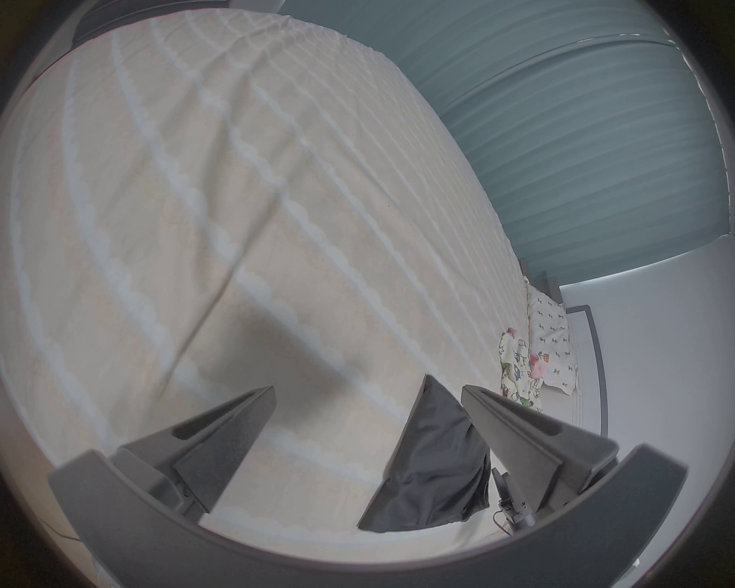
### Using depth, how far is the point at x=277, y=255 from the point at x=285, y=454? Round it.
16 cm

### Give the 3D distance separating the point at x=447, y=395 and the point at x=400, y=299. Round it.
15 cm

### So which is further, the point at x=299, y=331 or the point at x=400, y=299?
the point at x=400, y=299

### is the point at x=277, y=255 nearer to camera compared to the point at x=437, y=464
yes

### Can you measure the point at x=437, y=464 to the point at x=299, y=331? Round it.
25 cm

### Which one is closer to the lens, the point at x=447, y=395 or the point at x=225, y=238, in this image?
the point at x=225, y=238

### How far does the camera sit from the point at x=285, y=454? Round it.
12 cm

